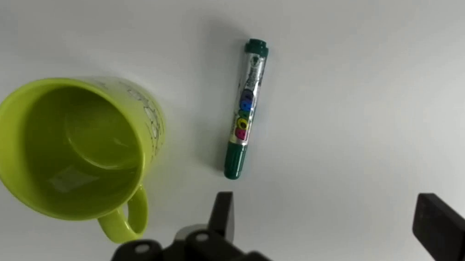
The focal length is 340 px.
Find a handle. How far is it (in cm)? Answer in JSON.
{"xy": [123, 231], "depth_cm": 23.4}
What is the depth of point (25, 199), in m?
0.201
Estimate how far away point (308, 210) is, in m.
0.333
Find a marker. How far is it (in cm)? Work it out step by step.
Position in the image: (255, 47)
Edge pixels: (234, 179), (258, 39)
Apparent size = sqrt((258 - 234)^2 + (179 - 39)^2) = 142 px
Physical size ≈ 12.0 cm
Depth = focal length * physical size / apparent size = 340 * 12.0 / 142 = 28.7 cm
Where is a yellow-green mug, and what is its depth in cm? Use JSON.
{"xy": [78, 132], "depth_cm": 27.8}
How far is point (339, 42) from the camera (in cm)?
29.2
